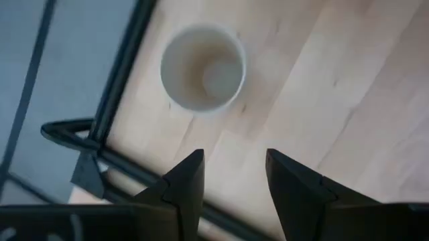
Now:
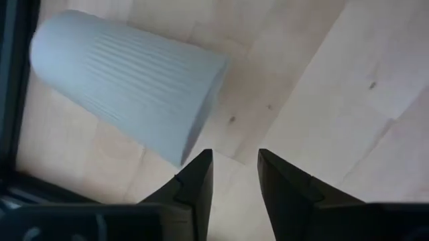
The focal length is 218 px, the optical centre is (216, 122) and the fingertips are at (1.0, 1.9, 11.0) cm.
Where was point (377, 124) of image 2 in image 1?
[342, 112]
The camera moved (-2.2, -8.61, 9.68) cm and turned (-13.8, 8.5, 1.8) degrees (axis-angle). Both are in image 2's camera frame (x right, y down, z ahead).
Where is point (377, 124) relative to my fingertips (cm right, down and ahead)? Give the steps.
Match in image 1: (342, 112)
Lens distortion: small
With the camera's turn undone = (342, 112) rotated by (13.8, -8.5, -1.8) degrees = (305, 57)
Parallax in x = 305 - 377 = -72 px
Pixels from centre = 305 - 216 = 89 px
Depth = (focal length × move right - pixels from centre × move ahead) / parallax = (218 × (-2.2) - 89 × 9.68) / (-72) = (-479.6 - 861.52) / (-72) = -1341.12 / (-72) = 18.6 cm
Right of the camera ≈ 14.0 cm
Down from the camera ≈ 0.2 cm
From the fingertips = (right, down, depth) - fingertips = (14.0, 0.2, 18.6) - (1.0, 1.9, 11.0) = (13.0, -1.7, 7.6) cm
Between the fingers? no
